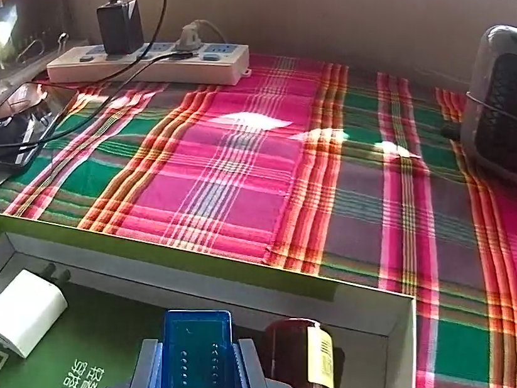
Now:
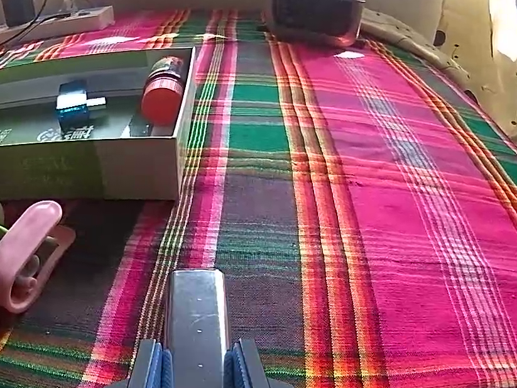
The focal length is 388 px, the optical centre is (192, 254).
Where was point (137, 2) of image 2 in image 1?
[275, 39]
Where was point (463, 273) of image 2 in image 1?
out of view
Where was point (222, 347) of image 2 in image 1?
out of view
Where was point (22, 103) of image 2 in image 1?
[121, 288]
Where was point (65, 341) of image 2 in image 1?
out of view
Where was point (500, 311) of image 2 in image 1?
out of view
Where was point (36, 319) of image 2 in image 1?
out of view
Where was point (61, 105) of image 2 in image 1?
out of view
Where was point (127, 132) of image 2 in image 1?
out of view
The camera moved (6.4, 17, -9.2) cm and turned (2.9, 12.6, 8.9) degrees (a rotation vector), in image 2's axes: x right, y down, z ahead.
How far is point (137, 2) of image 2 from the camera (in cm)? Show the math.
Same point in image 1: (275, 39)
Lens distortion: too large to triangulate
Depth ≈ 58.2 cm
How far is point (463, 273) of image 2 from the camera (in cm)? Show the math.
Same point in image 1: out of view, so can't triangulate
Depth ≈ 15.0 cm
